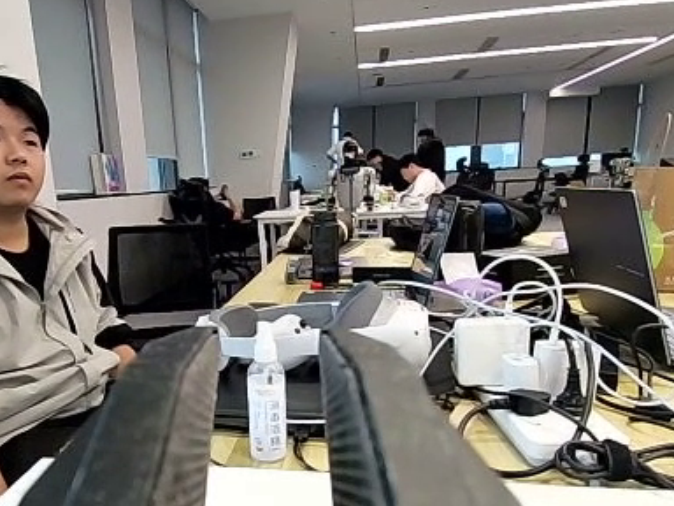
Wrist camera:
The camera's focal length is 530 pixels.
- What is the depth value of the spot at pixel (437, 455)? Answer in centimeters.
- I'd estimate 6.3 centimeters.
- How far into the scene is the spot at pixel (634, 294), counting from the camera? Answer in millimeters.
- 831 millimeters.
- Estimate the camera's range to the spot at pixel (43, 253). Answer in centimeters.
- Maybe 100.9 centimeters.
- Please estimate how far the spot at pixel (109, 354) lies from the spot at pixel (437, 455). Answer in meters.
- Straight line: 1.168 meters.
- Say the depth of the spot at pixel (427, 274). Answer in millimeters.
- Maybe 1136 millimeters.
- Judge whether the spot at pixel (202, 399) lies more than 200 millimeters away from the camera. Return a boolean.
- False
